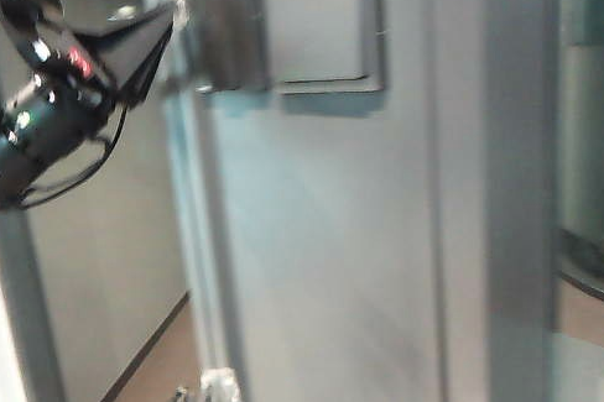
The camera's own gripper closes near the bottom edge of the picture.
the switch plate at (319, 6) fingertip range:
254 mm
